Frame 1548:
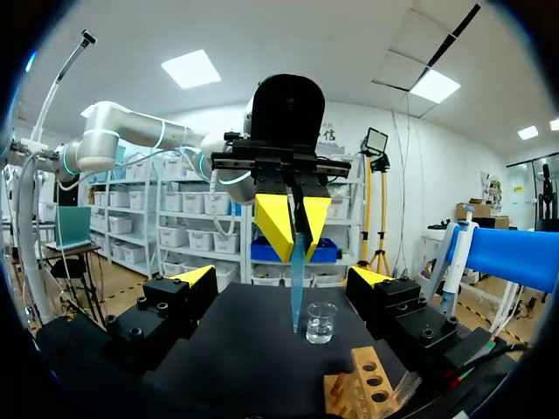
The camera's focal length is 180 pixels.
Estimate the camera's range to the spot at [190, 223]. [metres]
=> 2.34
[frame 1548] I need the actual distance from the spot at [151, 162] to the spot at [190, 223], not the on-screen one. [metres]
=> 1.02
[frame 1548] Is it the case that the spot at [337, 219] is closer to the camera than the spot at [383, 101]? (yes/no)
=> Yes.
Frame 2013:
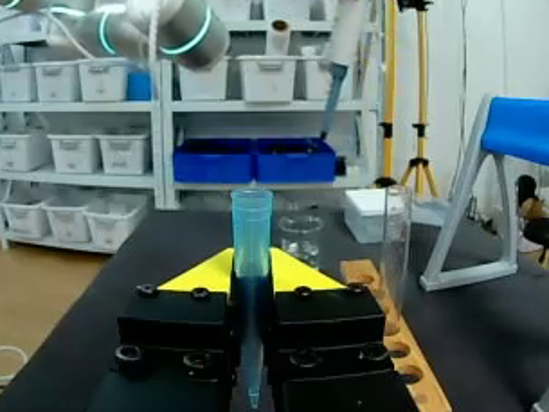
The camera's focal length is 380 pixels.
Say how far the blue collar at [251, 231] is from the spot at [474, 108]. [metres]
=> 2.90
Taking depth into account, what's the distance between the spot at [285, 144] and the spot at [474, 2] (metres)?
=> 1.81
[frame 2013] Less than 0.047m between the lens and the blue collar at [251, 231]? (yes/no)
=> No.
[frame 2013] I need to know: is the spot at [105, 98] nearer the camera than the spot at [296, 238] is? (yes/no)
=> No.
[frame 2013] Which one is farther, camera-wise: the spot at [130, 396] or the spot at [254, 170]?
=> spot at [254, 170]
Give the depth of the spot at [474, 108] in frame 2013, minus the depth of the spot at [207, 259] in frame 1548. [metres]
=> 0.38
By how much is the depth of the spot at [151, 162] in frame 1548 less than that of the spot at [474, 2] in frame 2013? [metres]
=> 0.34
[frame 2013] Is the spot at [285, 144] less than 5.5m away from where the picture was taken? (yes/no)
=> Yes.
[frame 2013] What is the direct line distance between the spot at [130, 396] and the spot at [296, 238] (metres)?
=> 0.47
